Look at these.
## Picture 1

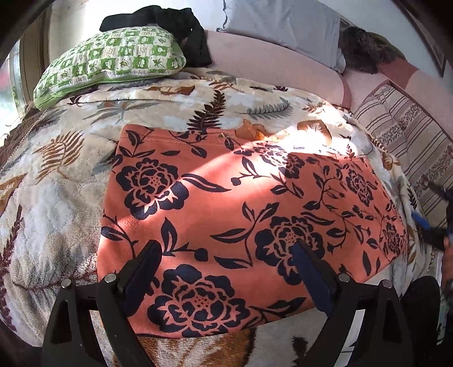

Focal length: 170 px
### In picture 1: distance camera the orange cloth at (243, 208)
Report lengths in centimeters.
approximately 16.9 cm

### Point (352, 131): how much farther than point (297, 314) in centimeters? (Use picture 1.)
approximately 34.1 cm

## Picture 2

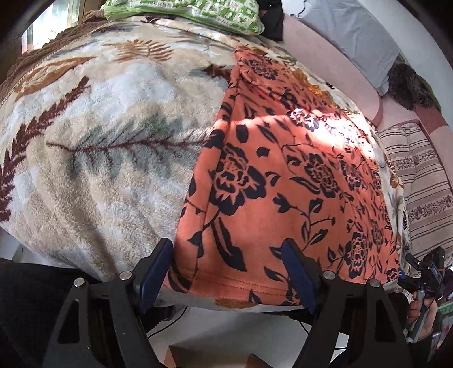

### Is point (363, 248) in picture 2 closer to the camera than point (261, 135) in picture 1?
yes

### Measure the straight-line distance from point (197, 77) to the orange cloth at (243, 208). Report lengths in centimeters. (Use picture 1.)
approximately 49.8 cm

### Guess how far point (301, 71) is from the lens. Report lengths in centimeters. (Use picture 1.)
approximately 51.1 cm

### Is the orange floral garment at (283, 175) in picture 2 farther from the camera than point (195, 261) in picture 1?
yes

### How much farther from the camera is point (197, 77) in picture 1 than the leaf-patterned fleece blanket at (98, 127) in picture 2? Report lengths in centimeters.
34.1 cm

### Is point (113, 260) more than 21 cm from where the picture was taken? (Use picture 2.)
no

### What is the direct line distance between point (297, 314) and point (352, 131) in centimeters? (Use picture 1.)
approximately 62.1 cm

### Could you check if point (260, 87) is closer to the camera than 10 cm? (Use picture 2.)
no

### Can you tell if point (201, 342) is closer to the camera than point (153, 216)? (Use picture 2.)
no

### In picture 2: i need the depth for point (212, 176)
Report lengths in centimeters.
approximately 14.0 cm

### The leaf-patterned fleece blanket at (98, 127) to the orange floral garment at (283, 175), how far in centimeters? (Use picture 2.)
approximately 19.0 cm

